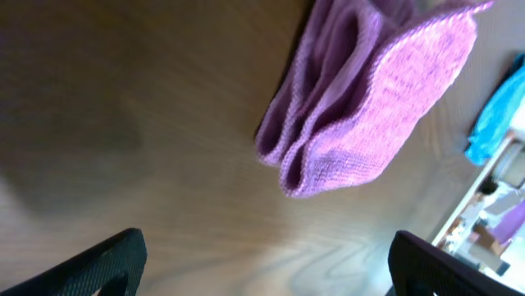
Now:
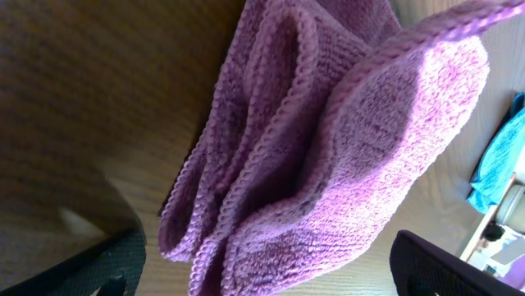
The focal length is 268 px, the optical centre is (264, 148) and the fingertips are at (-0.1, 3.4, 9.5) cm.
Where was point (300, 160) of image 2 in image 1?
[348, 98]
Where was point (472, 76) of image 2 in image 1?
[463, 41]
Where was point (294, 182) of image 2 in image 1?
[343, 112]
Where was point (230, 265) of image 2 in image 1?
[305, 162]
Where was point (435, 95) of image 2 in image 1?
[436, 55]
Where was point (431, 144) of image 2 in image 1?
[431, 91]
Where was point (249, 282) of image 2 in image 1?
[313, 177]
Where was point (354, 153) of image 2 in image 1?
[380, 95]
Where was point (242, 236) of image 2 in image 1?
[312, 145]
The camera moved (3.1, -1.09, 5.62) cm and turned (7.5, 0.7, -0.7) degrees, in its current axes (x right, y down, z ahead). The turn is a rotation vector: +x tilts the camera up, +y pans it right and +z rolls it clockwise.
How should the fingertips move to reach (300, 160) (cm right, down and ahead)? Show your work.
Match in image 1: (348, 98)
Lens distortion: small
Without the rotation = (348, 98) rotated by (-7.5, -0.7, 0.7) degrees = (344, 135)
Shift in x = 344 − 300 = 44 px
Pixels from centre = 344 − 264 = 80 px
Depth = (focal length × move right − pixels from centre × move ahead) / shift = (268 × 3.1 − 80 × 5.62) / 44 = (830.8 − 449.6) / 44 = 381.2 / 44 = 8.7 cm
Right of the camera = (x − centre x) × depth / focal length = (300 − 264) × 8.7 / 268 = 1.2 cm
Down from the camera = (y − centre y) × depth / focal length = (160 − 148) × 8.7 / 268 = 0.4 cm
Offset = (right, down, depth) − fingertips = (1.2, 0.4, 8.7) − (-0.1, 3.4, 9.5) = (1.3, -3.0, -0.8) cm
Between the fingers? no
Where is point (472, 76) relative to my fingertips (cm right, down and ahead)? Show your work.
Match in image 1: (463, 41)
Lens distortion: small
Without the rotation = (463, 41) rotated by (-7.5, -0.7, 0.7) degrees = (451, 83)
Shift in x = 451 − 472 = -21 px
Pixels from centre = 451 − 264 = 187 px
Depth = (focal length × move right − pixels from centre × move ahead) / shift = (268 × 3.1 − 187 × 5.62) / (-21) = (830.8 − 1050.94) / (-21) = -220.14 / (-21) = 10.5 cm
Right of the camera = (x − centre x) × depth / focal length = (472 − 264) × 10.5 / 268 = 8.1 cm
Down from the camera = (y − centre y) × depth / focal length = (76 − 148) × 10.5 / 268 = -2.8 cm
Offset = (right, down, depth) − fingertips = (8.1, -2.8, 10.5) − (-0.1, 3.4, 9.5) = (8.2, -6.2, 1.0) cm
Between the fingers? no
